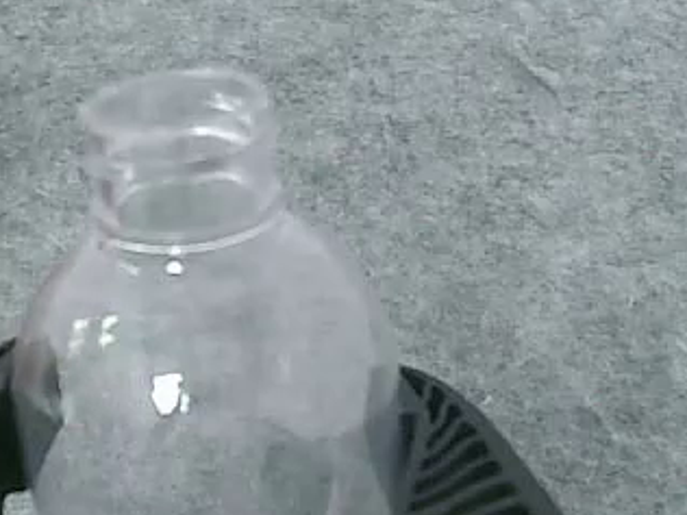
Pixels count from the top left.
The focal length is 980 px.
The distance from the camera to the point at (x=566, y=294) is 28.6 cm.
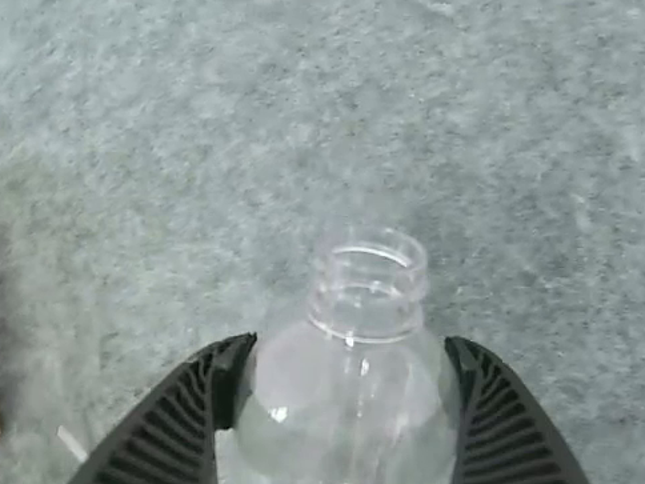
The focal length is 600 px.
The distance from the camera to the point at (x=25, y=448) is 24.0 cm.
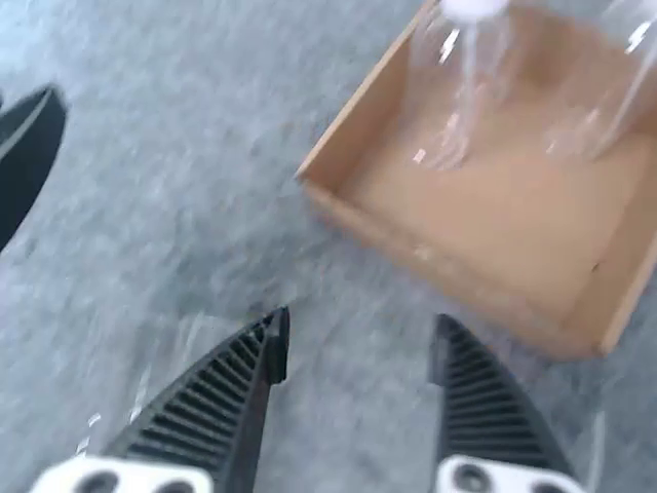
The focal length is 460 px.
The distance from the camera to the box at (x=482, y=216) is 27.7 cm.
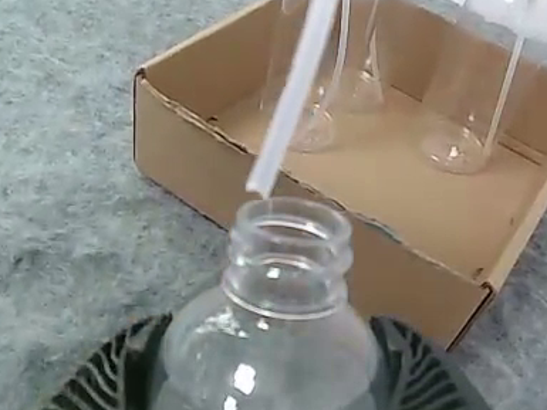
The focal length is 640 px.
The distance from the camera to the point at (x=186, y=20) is 41.5 cm.
